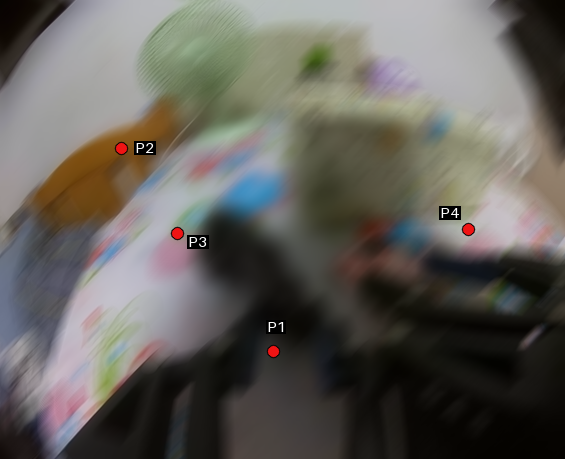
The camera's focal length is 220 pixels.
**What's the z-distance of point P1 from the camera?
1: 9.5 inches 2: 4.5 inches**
2

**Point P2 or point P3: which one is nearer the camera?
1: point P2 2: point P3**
2

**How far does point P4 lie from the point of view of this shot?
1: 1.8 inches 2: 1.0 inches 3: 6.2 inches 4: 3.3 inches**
3

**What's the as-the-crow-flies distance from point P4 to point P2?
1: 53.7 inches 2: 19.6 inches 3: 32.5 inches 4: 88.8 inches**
3

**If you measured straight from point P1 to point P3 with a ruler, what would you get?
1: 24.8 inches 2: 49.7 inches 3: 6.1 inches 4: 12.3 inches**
3

